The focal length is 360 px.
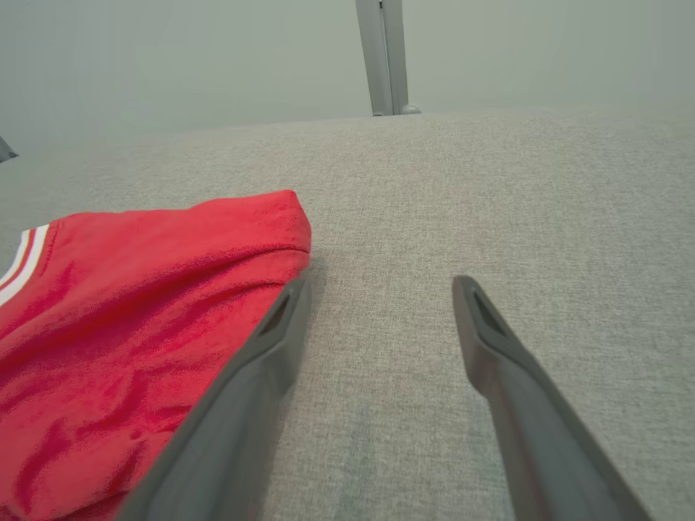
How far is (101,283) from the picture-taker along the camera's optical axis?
169mm

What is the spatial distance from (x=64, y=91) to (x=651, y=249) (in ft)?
3.48

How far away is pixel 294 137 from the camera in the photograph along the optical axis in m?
0.37

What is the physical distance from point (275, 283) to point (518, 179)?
0.18 m

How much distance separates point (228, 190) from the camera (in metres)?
0.30

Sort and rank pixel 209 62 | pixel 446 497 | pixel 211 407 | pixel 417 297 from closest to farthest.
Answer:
pixel 211 407
pixel 446 497
pixel 417 297
pixel 209 62

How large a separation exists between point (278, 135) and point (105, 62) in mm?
602

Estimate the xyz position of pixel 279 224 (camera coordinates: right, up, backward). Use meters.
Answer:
(-0.033, 0.018, -0.180)

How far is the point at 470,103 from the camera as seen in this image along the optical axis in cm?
63.7

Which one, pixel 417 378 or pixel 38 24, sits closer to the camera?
pixel 417 378

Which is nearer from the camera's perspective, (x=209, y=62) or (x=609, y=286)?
(x=609, y=286)

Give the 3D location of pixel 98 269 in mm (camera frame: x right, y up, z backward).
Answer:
(-127, -5, -188)

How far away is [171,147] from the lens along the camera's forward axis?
401 millimetres

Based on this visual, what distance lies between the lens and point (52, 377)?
160 millimetres

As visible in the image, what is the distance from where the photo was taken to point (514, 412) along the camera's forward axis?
7.0 cm

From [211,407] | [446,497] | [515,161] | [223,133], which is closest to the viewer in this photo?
[211,407]

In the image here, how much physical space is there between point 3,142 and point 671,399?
4.467 ft

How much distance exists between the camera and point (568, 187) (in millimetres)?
230

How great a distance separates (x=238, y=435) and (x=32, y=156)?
618mm

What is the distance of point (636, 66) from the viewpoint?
1.737 ft

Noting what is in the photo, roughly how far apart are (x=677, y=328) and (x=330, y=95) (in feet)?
2.14

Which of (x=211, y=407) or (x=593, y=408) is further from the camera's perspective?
(x=593, y=408)

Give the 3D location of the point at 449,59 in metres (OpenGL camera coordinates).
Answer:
(0.173, 0.342, -0.597)
